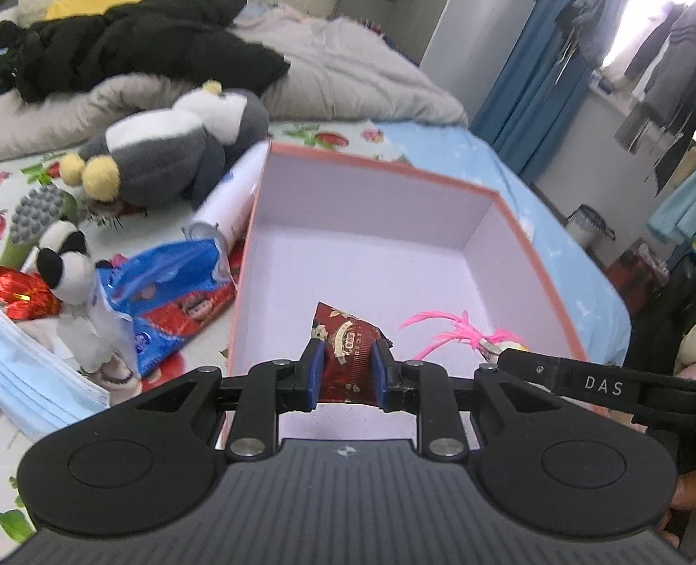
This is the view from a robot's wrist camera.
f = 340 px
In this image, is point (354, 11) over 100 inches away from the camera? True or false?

false

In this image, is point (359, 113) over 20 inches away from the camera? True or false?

true

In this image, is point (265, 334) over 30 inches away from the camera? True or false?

false

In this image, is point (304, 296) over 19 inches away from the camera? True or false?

false

